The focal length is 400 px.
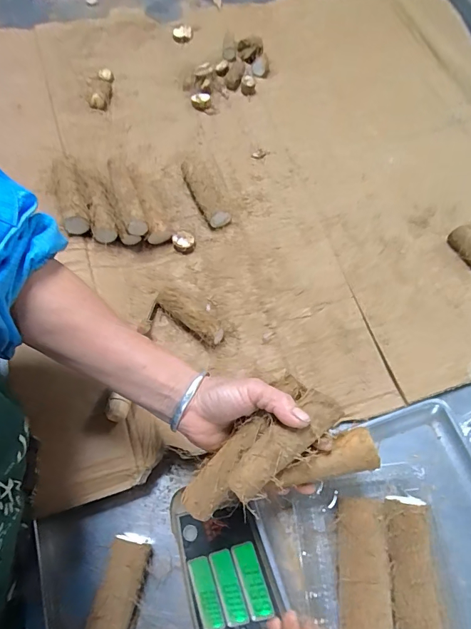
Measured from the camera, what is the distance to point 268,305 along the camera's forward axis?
0.604 m

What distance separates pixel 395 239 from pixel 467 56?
1.561 feet

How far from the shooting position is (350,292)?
0.615 metres

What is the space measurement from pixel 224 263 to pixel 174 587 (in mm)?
444

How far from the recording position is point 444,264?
0.641 metres

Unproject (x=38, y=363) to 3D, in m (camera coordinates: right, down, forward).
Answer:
(-0.253, 0.064, 0.515)

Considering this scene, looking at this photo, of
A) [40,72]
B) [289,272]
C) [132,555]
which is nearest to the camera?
[132,555]

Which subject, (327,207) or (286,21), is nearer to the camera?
(327,207)

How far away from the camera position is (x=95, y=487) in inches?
17.73

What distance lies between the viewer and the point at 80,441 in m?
0.471

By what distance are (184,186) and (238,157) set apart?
4.60 inches

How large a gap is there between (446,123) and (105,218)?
2.072 feet

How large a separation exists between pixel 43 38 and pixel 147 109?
232 millimetres

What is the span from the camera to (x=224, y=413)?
13.33 inches

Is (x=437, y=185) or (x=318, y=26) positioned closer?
(x=437, y=185)

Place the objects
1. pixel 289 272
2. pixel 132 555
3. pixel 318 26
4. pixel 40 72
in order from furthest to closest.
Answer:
1. pixel 318 26
2. pixel 40 72
3. pixel 289 272
4. pixel 132 555

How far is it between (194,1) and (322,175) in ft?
1.739

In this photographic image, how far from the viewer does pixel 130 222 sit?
0.598 metres

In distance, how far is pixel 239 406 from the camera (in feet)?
1.105

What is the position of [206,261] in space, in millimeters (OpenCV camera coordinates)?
(-44, -81, 638)

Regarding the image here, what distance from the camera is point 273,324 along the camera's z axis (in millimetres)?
592

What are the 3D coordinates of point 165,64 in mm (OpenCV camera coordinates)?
(-133, -472, 811)

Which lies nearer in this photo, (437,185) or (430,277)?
(430,277)
